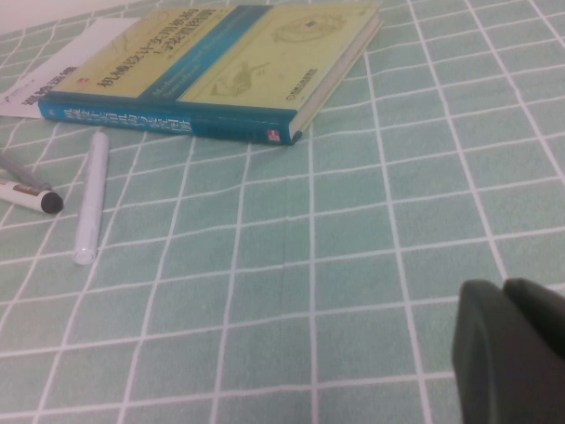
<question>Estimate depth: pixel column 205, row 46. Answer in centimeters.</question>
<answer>50.6 centimetres.</answer>
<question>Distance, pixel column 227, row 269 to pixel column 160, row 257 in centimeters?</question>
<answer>4.8 centimetres.</answer>
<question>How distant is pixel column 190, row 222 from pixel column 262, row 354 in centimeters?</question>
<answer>12.1 centimetres.</answer>
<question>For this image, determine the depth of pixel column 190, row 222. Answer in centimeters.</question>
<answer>36.2 centimetres.</answer>
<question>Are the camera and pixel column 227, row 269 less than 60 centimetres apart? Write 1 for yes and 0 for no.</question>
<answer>1</answer>
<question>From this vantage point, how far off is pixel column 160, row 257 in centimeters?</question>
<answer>34.3 centimetres.</answer>
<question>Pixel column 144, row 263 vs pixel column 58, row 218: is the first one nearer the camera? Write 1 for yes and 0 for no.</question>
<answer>1</answer>
